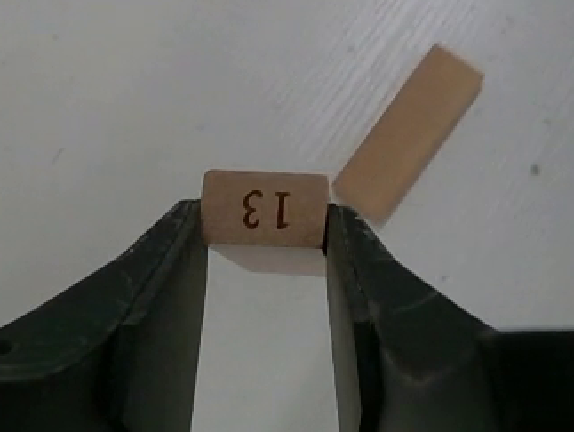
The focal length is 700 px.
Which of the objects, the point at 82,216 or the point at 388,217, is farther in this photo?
the point at 82,216

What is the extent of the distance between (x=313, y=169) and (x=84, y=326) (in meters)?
0.281

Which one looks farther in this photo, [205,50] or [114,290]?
[205,50]

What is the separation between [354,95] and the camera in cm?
35.9

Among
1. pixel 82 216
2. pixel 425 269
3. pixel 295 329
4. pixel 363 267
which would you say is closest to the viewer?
pixel 295 329

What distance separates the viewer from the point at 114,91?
1.242 ft

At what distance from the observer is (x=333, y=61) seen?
0.361 metres

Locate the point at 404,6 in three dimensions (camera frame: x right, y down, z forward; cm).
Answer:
(6.2, -11.1, 35.7)

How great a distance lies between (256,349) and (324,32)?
264mm

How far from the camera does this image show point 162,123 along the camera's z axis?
374 millimetres

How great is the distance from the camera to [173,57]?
0.374 metres

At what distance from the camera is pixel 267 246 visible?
0.451ft

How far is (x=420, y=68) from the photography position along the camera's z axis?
1.122 ft

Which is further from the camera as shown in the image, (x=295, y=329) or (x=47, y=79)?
(x=47, y=79)

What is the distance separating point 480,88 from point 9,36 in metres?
0.263

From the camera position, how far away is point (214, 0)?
0.372 meters

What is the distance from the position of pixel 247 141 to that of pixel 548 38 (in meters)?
0.164

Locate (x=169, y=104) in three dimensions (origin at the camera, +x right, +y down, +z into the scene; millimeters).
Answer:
(-64, -61, 373)

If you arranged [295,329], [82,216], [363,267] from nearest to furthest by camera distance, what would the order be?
[295,329], [363,267], [82,216]

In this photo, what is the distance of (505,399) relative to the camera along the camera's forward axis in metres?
0.033

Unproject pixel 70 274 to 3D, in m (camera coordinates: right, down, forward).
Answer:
(-0.116, 0.031, 0.378)

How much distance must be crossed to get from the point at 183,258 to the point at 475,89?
0.262 m

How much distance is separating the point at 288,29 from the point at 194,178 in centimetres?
9.4
